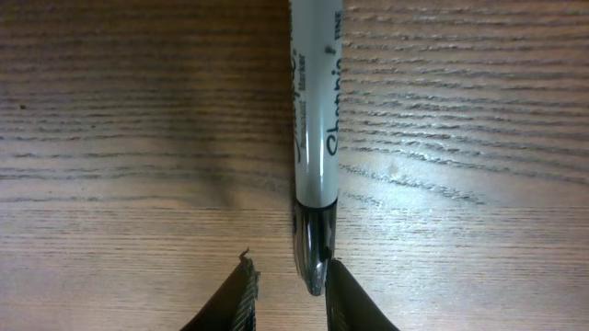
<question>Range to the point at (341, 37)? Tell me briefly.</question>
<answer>About 72 millimeters from the camera.</answer>
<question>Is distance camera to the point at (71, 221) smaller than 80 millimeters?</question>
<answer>no</answer>
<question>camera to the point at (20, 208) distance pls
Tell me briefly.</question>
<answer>111 millimeters from the camera.</answer>
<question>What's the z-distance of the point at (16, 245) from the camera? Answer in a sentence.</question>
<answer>It's roughly 124 millimeters from the lens.</answer>
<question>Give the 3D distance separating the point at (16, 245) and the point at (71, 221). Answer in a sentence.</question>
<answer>They're about 34 millimeters apart.</answer>
